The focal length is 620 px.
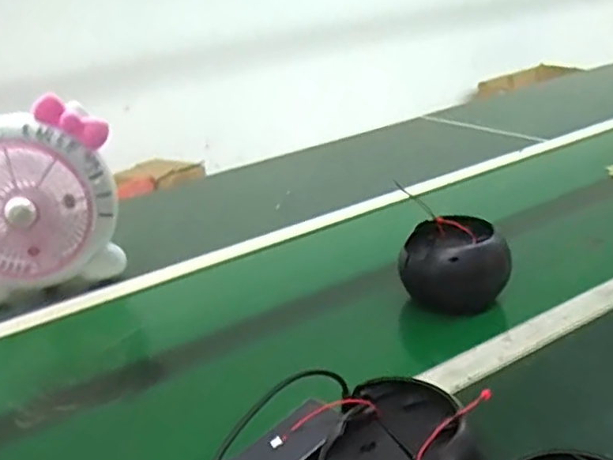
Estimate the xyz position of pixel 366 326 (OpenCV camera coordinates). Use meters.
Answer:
(0.081, 0.130, 0.830)

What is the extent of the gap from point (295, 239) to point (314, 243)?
0.127ft

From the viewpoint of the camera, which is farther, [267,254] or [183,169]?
[183,169]

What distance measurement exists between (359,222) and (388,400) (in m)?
0.62

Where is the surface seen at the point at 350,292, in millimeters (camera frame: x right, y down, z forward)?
(58, 85, 829)

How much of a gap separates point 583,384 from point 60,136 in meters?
0.76

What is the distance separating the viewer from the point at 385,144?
158.4 cm

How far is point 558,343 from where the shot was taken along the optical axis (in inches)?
26.62

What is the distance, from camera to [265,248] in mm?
1011

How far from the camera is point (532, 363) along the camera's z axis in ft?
2.14

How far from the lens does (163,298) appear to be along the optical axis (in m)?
0.92

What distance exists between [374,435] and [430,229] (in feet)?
1.27

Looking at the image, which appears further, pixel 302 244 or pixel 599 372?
pixel 302 244

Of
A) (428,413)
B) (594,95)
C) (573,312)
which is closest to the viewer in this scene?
(428,413)

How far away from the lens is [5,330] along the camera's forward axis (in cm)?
85.0

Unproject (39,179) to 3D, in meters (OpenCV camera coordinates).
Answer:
(-0.410, -0.076, 0.944)

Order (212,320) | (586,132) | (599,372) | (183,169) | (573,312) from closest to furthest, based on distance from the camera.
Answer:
1. (599,372)
2. (573,312)
3. (212,320)
4. (586,132)
5. (183,169)

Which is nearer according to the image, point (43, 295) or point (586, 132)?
point (43, 295)

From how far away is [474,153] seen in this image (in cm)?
164.7

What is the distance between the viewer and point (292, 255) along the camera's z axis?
3.442 ft

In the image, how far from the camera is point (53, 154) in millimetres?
934

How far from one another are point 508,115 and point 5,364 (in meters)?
1.80

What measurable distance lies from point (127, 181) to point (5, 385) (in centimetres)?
168.7
